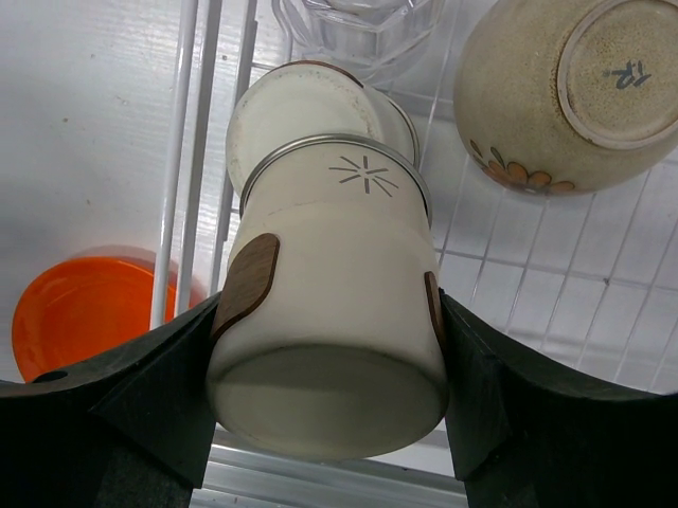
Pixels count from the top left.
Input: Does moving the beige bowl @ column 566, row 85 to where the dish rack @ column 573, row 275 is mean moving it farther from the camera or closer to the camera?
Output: farther
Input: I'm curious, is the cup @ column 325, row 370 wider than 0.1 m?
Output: No
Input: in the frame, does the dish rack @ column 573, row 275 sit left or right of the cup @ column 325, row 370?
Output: right
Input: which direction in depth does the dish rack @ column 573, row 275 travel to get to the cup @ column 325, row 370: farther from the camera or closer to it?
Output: closer
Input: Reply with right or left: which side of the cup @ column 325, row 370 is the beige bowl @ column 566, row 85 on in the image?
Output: right
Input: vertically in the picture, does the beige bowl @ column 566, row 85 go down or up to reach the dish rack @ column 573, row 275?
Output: down
